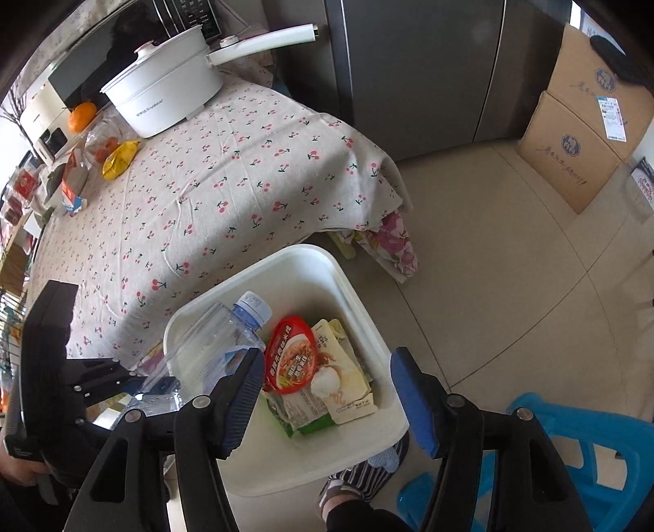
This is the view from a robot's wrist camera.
Find the depth of point (202, 296). (Unit: mm) -> Approximately 258 millimetres.
Compute the depth of point (197, 225) in camera coordinates. (Unit: mm) -> Approximately 231 millimetres.
What depth does the camera see point (441, 372) at in mm? -> Approximately 439 millimetres.
